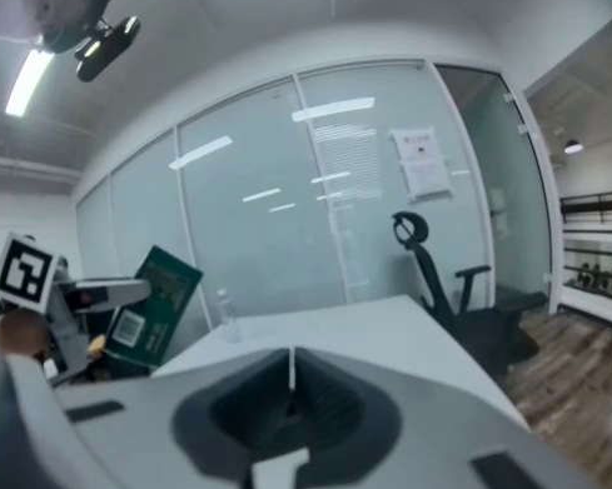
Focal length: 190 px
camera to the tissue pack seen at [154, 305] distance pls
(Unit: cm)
I'd estimate 19.1cm.
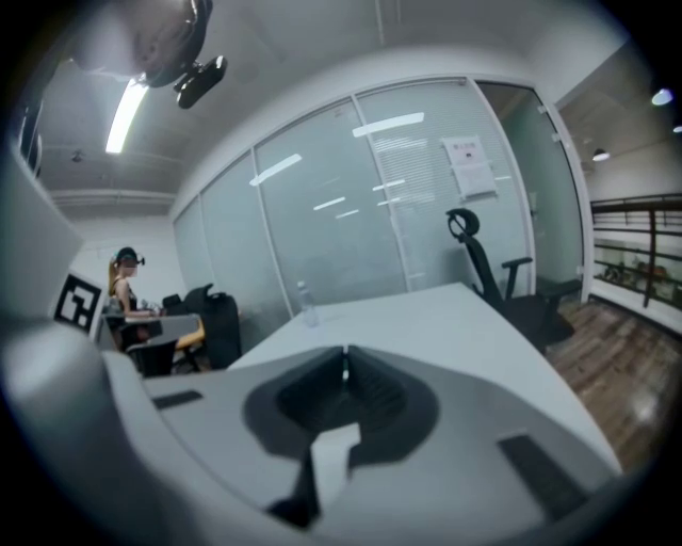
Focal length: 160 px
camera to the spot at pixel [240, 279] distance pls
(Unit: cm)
I'd estimate 163.5cm.
